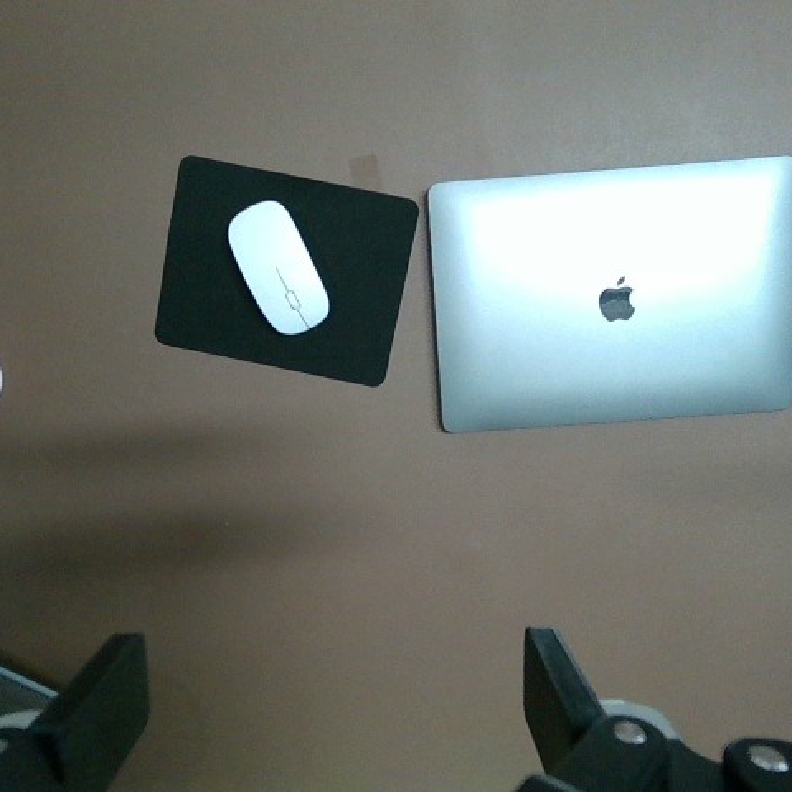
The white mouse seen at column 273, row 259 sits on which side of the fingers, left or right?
left

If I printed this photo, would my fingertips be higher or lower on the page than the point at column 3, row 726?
higher

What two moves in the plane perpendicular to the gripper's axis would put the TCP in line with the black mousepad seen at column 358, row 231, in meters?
left by 0.008 / up by 0.173

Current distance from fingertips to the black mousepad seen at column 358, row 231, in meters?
0.428

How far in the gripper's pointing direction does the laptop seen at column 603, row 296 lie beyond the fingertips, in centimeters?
38.4

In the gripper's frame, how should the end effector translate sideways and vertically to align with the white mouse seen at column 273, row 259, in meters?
left by 0.078 / up by 0.147

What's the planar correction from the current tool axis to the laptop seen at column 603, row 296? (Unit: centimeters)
right by 19.7 / up by 11.9

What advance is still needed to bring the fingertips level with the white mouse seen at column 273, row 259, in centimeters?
37.3

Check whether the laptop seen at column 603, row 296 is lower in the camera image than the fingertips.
no

